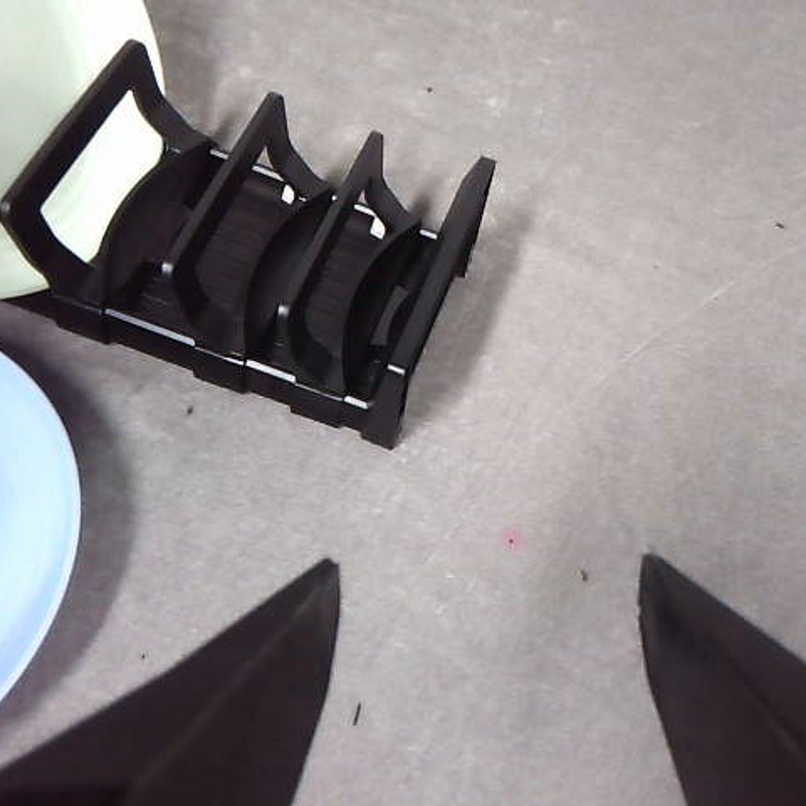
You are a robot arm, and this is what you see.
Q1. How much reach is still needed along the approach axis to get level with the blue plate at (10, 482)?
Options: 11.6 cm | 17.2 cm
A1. 17.2 cm

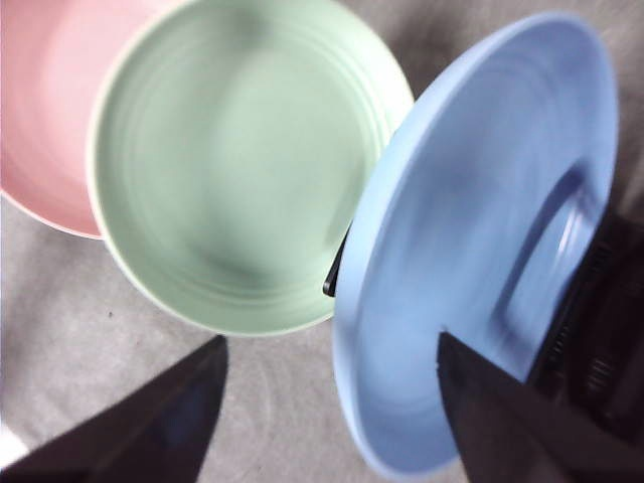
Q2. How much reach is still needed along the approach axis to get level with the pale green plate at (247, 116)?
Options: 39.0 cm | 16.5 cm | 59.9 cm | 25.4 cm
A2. 16.5 cm

